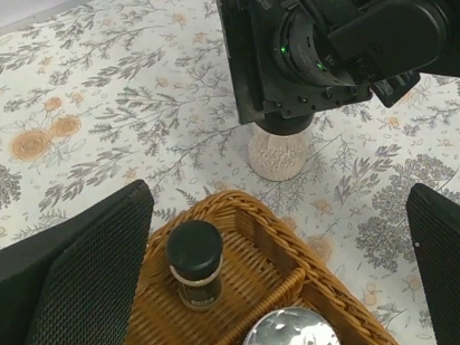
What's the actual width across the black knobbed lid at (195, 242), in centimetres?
3.9 centimetres.
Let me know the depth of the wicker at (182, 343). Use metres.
0.407 metres.
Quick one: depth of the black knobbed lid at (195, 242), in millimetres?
347 millimetres.
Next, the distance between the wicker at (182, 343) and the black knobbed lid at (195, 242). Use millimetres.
119 millimetres.
